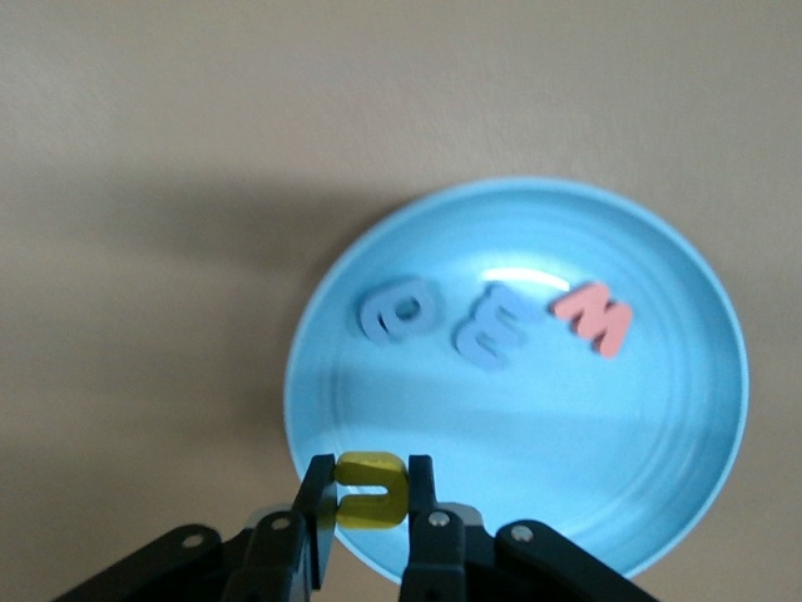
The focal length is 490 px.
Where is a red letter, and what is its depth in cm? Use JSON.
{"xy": [595, 317], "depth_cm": 21.1}
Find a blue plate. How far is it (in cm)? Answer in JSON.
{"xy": [652, 477], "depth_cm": 22.6}
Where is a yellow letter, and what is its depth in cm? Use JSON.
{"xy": [395, 489], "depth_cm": 14.7}
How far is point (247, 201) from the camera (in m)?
0.213
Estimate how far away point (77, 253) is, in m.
0.219
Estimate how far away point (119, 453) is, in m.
0.240
